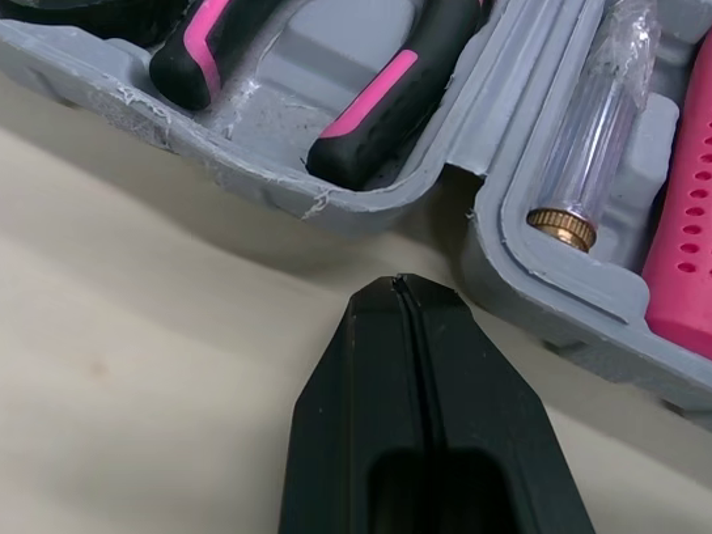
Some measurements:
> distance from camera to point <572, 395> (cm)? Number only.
10.0
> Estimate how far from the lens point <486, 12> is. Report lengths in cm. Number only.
11.7
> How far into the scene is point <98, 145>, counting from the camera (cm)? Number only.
11.1
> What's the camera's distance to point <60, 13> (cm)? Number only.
10.0
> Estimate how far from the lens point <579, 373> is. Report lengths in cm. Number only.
10.2
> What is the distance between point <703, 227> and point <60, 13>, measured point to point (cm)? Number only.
13.3
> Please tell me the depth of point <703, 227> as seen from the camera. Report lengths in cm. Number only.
9.7
